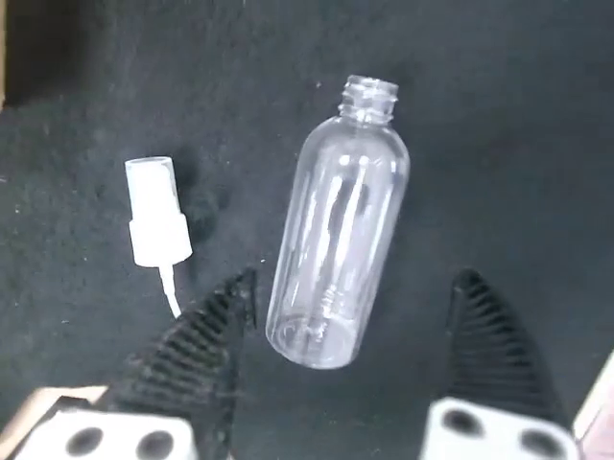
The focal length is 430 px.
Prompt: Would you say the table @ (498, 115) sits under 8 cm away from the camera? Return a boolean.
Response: False

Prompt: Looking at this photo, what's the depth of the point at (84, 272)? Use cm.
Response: 19.8 cm

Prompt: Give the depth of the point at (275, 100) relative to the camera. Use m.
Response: 0.182 m

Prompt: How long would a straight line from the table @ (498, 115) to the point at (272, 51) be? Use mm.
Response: 99 mm

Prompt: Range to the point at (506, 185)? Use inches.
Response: 7.8 in

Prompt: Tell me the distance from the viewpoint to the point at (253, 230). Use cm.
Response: 19.8 cm

